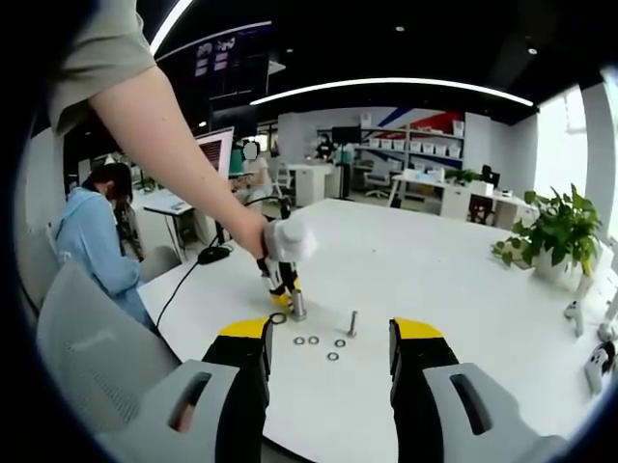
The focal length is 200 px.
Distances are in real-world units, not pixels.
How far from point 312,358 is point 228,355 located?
271 millimetres

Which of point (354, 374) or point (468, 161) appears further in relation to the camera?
point (468, 161)

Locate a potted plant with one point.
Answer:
[555, 236]

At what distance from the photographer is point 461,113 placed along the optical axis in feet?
12.19

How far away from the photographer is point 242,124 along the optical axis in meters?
1.75

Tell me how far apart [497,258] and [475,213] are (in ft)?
11.11

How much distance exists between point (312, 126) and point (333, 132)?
2.23m

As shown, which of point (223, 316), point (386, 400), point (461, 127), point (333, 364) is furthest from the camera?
point (461, 127)

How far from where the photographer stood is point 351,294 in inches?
17.63

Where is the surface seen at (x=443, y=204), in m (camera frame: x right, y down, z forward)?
(1.697, -0.380, 2.548)

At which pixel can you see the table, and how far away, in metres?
(435, 279), 0.489 metres

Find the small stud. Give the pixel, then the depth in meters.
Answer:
(352, 326), 0.323 meters

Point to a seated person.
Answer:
[92, 241]

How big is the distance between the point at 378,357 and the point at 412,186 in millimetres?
4901

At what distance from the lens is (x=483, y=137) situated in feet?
11.46

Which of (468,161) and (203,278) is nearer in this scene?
(203,278)

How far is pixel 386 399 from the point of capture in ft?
0.67

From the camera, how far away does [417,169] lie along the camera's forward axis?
15.108ft

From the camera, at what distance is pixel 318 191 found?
12.268 ft

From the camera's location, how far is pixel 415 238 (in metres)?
0.74

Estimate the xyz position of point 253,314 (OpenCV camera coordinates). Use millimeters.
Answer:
(-146, 173, 374)
